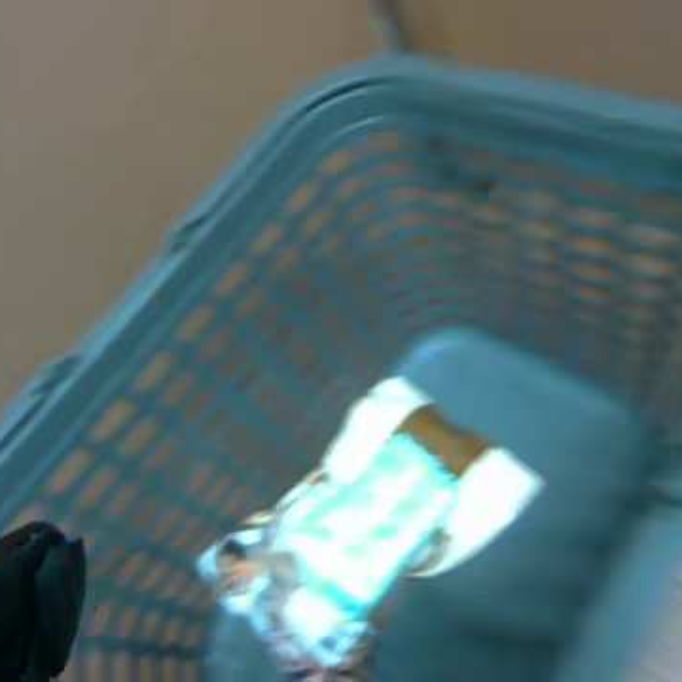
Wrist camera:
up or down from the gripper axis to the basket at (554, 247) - down
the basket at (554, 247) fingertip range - 0.33 metres
